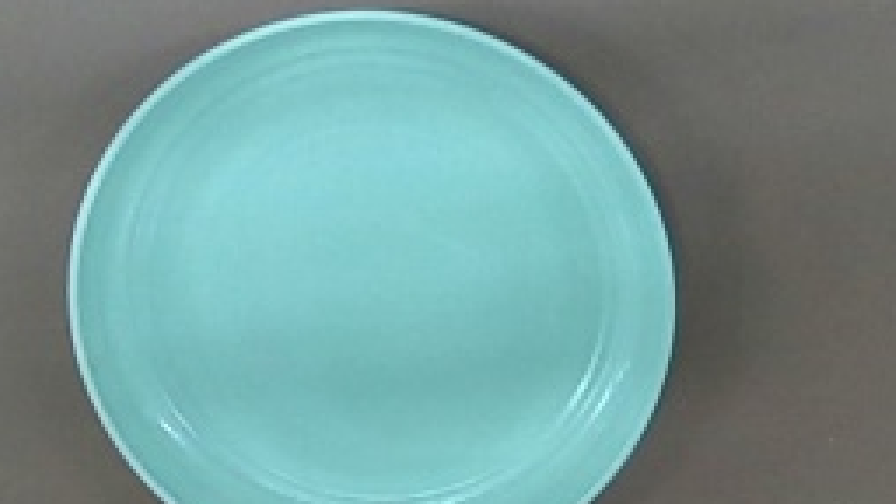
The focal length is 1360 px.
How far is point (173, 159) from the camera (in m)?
0.441
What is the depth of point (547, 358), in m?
0.465
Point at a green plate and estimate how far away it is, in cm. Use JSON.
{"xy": [376, 274], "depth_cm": 45.8}
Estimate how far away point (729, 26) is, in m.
0.439
